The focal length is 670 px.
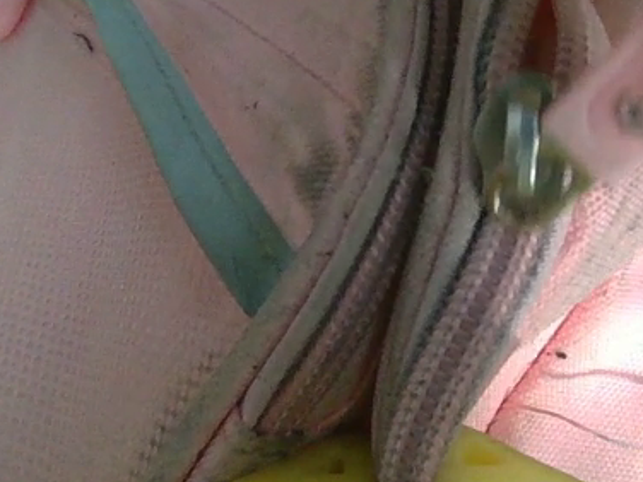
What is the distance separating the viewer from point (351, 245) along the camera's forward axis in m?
0.077

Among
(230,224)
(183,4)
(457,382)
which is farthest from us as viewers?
(183,4)

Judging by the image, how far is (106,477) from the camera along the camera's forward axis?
0.097m

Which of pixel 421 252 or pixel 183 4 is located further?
pixel 183 4

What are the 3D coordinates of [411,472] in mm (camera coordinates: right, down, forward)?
(10, 25, 72)

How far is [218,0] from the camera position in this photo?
0.387 feet

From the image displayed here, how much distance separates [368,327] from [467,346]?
0.041ft

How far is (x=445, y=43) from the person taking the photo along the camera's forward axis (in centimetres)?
8.3

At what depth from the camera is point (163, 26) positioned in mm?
122

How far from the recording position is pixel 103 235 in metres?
0.119

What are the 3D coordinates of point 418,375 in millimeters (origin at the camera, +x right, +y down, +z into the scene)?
(11, 14, 72)

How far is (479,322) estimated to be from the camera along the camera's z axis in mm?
70

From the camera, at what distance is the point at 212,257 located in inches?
3.79

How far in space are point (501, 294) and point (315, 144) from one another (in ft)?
0.115

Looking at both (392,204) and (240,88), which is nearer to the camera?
(392,204)

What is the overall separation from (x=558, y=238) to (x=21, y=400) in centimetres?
8.9

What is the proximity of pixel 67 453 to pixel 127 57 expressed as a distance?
0.217 feet

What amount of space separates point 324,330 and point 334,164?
2.3 centimetres

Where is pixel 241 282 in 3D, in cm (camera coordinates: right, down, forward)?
(-1.0, 0.6, 9.1)

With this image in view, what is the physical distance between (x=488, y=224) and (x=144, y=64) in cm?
7.4

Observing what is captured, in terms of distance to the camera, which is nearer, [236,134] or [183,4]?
[236,134]

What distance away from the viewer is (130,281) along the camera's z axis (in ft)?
0.362

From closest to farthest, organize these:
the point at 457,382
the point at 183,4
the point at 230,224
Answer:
the point at 457,382 < the point at 230,224 < the point at 183,4
